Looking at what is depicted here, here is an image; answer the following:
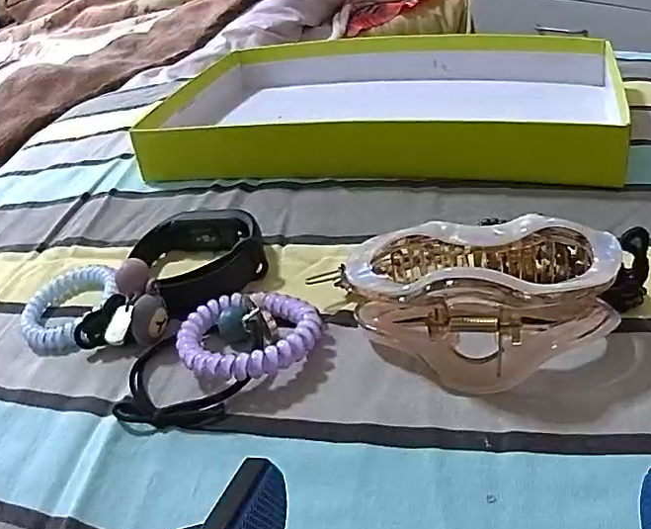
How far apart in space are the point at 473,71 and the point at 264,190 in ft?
0.588

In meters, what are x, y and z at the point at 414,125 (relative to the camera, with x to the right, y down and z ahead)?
(0.040, -0.066, 0.279)

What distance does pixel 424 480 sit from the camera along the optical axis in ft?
0.534

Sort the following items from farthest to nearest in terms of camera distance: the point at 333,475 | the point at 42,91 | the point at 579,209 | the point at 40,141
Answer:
the point at 42,91
the point at 40,141
the point at 579,209
the point at 333,475

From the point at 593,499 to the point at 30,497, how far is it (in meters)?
0.181

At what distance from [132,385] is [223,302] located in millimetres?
48

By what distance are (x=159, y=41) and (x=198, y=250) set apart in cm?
80.8

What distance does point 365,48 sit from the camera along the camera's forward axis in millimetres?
417

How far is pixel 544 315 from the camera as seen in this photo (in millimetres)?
171

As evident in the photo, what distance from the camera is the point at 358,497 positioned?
163mm

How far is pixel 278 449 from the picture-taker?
0.182 m

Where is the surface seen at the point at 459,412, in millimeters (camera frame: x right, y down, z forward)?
(40, 45, 179)

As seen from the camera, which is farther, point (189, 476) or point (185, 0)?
point (185, 0)

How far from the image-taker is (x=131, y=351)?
0.769 feet

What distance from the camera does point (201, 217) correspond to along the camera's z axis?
27.5 centimetres

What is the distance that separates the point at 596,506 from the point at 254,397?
11.5cm

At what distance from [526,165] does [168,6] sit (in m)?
1.161

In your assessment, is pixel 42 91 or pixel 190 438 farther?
pixel 42 91

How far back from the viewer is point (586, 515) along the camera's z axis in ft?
0.462

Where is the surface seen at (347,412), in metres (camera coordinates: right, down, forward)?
(0.006, 0.047, 0.189)

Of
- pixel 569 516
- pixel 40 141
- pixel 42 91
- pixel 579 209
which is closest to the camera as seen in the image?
pixel 569 516

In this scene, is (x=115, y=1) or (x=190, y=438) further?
(x=115, y=1)

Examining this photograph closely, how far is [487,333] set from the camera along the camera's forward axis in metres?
0.191
